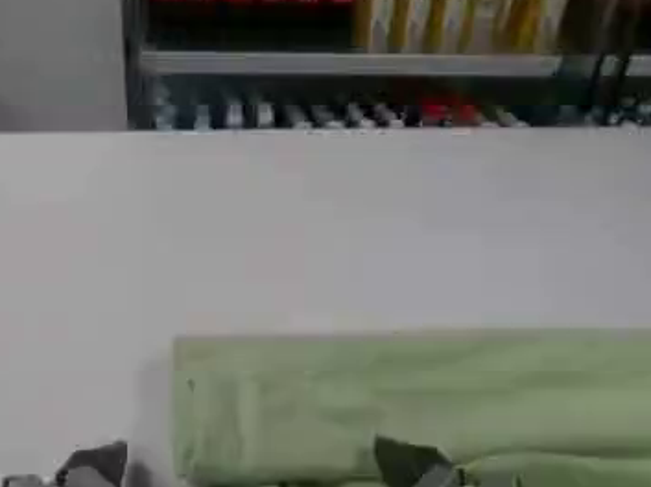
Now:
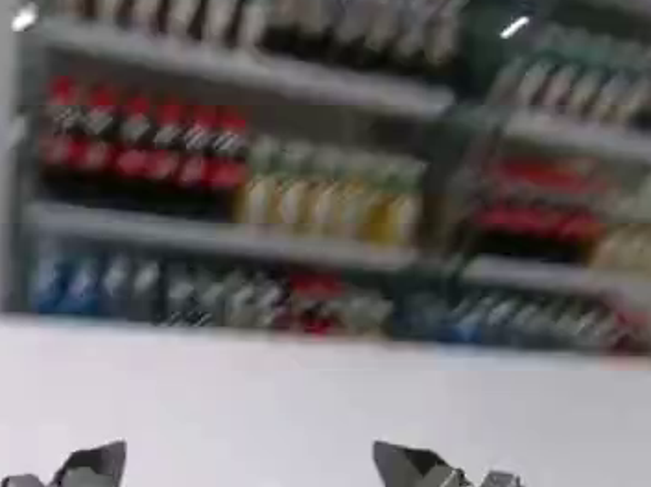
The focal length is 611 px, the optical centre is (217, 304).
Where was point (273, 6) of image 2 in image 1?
out of view
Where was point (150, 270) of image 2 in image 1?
[267, 111]
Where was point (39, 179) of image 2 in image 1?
[149, 22]
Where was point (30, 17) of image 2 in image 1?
out of view
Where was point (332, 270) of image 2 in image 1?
[463, 90]
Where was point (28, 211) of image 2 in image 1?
[141, 59]
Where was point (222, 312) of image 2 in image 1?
hidden
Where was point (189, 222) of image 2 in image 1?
[306, 49]
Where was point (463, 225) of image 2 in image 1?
[626, 12]
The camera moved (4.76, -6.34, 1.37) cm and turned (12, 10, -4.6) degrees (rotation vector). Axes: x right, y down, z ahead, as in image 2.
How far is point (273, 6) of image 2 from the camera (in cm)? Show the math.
Match in image 1: out of view, so can't triangulate
Depth by eye ~ 125.0 cm
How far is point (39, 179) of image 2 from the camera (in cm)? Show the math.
Match in image 1: (149, 22)
Lens distortion: small
With the camera's turn undone = (149, 22) rotated by (-12, -10, 4.6) degrees = (64, 151)
Parallax in y = 151 - 179 = -28 px
Pixels from centre = 151 - 304 = -153 px
Depth = (focal length * move down - pixels from centre * move ahead) / parallax = (611 * (-6.34) - (-153) * 1.37) / (-28) = (-3873.74 - (-209.61)) / (-28) = -3664.13 / (-28) = 130.9 cm
